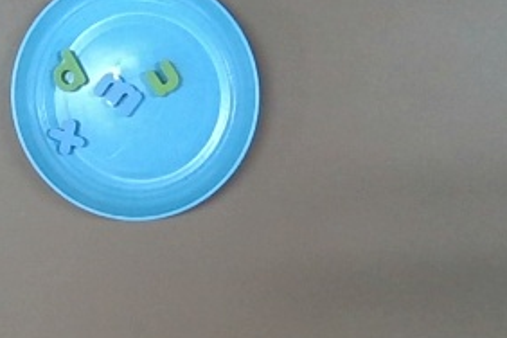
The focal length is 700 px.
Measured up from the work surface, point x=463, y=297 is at 0.000m.
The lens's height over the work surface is 0.588m.
